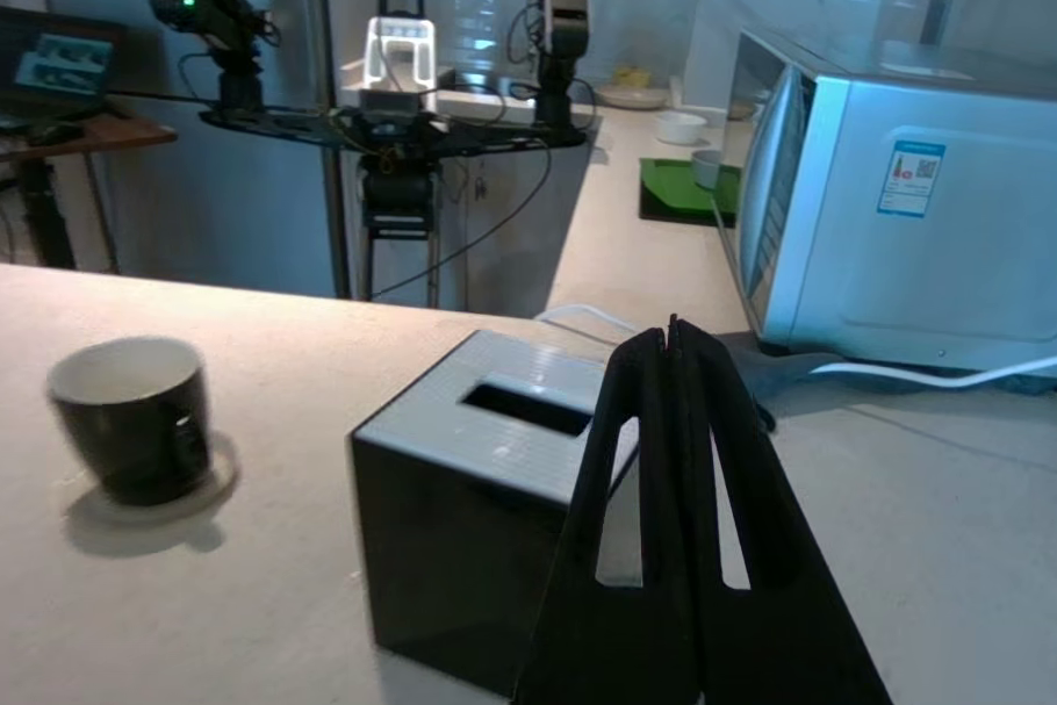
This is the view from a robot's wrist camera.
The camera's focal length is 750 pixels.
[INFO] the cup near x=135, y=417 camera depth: 46.7 centimetres
